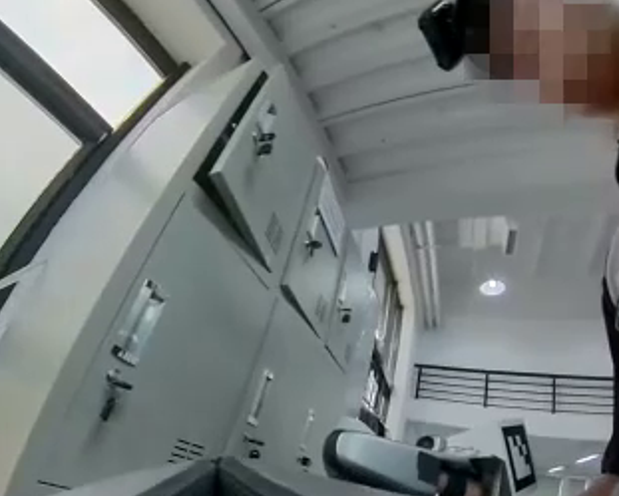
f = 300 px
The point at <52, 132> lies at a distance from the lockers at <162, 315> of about 106 cm.
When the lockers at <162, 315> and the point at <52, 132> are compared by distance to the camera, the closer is the lockers at <162, 315>.
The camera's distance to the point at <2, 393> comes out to 24 cm.
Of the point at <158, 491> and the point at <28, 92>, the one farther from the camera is the point at <28, 92>.
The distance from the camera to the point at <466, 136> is 187 cm.
